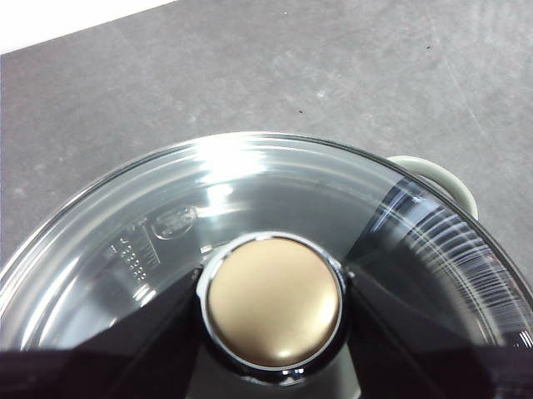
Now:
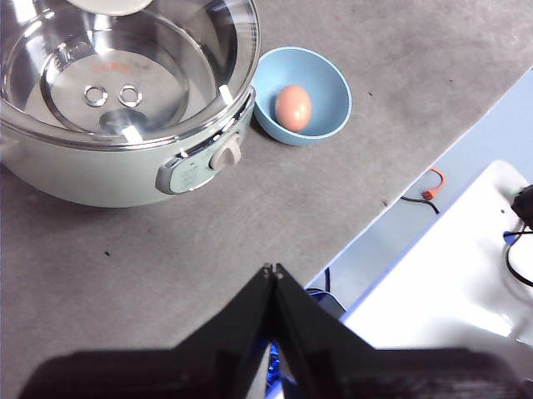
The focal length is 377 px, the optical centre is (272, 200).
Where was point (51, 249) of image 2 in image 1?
out of view
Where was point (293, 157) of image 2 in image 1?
out of view
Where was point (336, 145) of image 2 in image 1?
out of view
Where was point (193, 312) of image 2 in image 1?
out of view
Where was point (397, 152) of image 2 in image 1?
out of view
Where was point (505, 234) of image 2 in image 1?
out of view
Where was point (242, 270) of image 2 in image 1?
out of view
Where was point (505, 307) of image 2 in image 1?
out of view
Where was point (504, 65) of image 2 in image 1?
out of view
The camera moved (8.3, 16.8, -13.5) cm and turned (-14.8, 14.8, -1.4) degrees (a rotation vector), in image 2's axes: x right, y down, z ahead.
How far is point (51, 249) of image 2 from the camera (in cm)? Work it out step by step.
In image 1: out of view, so can't triangulate
Depth ≈ 34.9 cm
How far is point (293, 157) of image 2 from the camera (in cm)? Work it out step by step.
In image 1: out of view, so can't triangulate
Depth ≈ 45.0 cm
